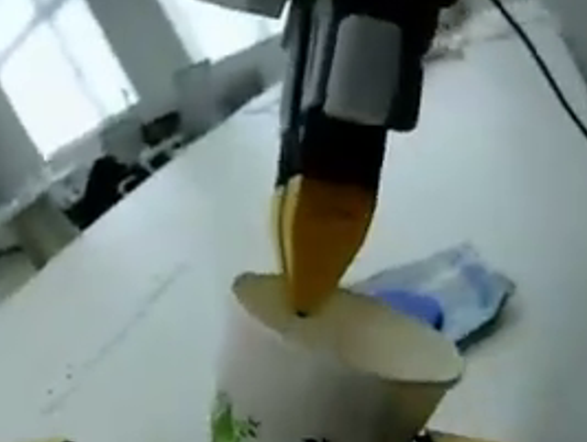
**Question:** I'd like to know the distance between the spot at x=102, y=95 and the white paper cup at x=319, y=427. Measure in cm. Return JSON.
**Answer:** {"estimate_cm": 384}

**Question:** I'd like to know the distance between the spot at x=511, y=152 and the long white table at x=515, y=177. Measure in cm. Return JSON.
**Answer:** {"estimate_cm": 7}

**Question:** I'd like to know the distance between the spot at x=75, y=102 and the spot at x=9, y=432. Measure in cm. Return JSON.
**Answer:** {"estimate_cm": 374}

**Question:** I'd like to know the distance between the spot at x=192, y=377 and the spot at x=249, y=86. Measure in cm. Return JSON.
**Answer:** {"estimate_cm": 262}

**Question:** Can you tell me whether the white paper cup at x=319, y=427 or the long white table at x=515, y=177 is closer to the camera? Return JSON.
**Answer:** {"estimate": "white paper cup"}

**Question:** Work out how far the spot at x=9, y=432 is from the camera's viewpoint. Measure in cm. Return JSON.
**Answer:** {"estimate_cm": 45}

